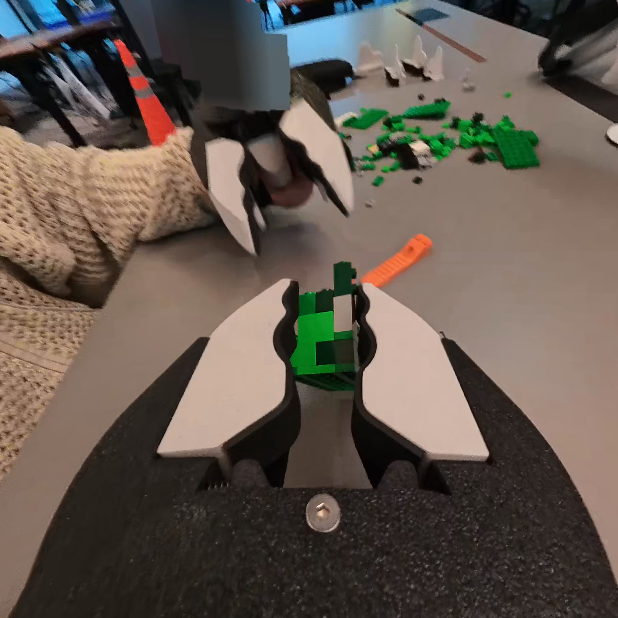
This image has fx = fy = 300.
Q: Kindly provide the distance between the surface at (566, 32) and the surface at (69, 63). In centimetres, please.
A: 486.7
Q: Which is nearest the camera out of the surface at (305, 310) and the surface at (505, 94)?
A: surface at (305, 310)
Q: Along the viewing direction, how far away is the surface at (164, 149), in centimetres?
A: 31.1
